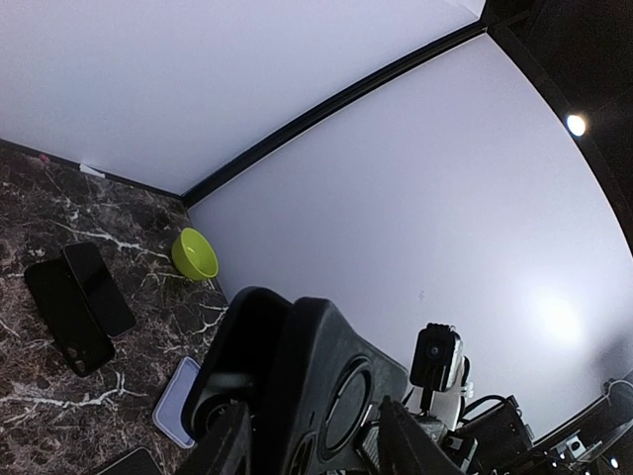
**how far away is point (319,346) from the camera in this shot
Use cm. Round it. Reply in plain English.**
Roughly 11 cm.

**which is deeper point (249,189) or point (132,73)
Reply in plain English.**
Point (249,189).

**How far from point (132,73) is point (557,332) in cm? Round it. Reply in plain English.**
It comes to 100 cm.

